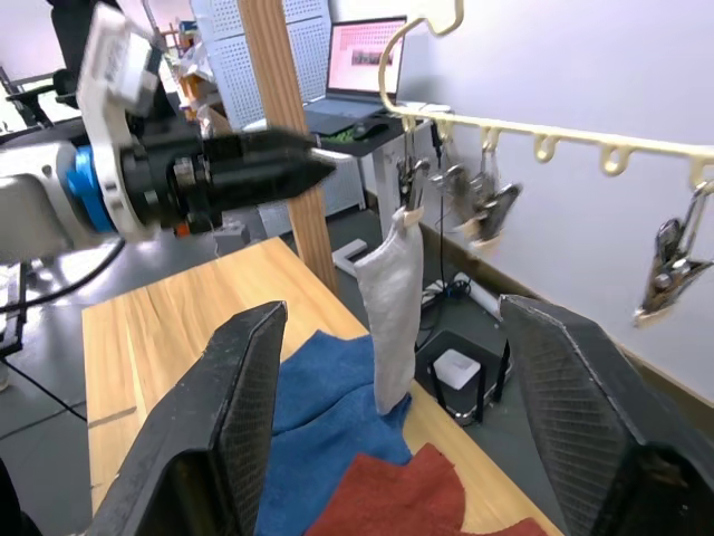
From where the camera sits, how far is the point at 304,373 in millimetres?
449

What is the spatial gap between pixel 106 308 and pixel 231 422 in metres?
0.608

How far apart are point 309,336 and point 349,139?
28.21 inches

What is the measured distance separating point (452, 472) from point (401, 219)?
200 millimetres

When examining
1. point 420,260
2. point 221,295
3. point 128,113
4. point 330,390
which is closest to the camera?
point 128,113

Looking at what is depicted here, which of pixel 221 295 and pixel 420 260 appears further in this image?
pixel 221 295

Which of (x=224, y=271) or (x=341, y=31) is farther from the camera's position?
(x=341, y=31)

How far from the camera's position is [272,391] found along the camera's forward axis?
0.275 feet

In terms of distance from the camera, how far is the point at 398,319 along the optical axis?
1.079 ft

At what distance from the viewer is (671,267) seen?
17.1 cm

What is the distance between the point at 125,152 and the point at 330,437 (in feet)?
0.924

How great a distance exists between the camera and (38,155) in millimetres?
221

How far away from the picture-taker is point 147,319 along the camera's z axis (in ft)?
1.852

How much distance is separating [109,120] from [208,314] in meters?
0.380

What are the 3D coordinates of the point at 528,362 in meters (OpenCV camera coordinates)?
(0.034, 0.019, 0.088)

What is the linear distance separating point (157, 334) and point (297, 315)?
0.580 feet

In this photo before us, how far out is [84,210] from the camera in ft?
0.767

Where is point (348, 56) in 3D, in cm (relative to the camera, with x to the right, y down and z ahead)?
(-2.8, -60.6, 125.9)

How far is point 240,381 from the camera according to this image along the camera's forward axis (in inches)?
2.72

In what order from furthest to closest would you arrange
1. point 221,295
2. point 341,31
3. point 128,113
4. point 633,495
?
1. point 341,31
2. point 221,295
3. point 128,113
4. point 633,495

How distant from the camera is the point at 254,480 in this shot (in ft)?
0.232

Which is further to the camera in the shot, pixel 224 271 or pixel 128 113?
pixel 224 271

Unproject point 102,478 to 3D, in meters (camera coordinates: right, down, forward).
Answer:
(-0.218, 0.180, 0.369)
